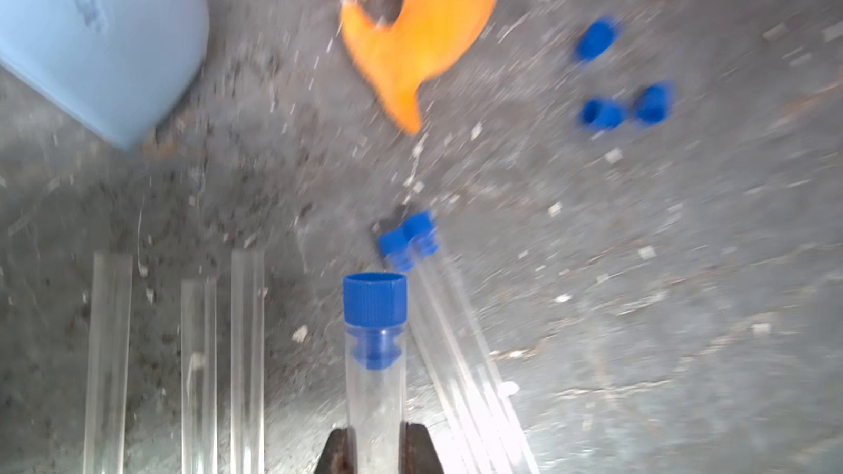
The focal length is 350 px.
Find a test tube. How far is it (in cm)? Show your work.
Location: (113, 267)
Opposite edges: (85, 417), (124, 419)
Size in pixels = √((124 − 85)² + (419 − 417)²) = 39 px
True size ≈ 1.8 cm
Depth = focal length × true size / size in pixels = 350 × 1.8 / 39 = 16.2 cm
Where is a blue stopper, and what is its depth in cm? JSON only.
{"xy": [595, 42], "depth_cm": 20.6}
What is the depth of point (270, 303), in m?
0.183
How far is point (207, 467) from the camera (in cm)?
17.0
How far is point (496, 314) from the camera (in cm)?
19.3
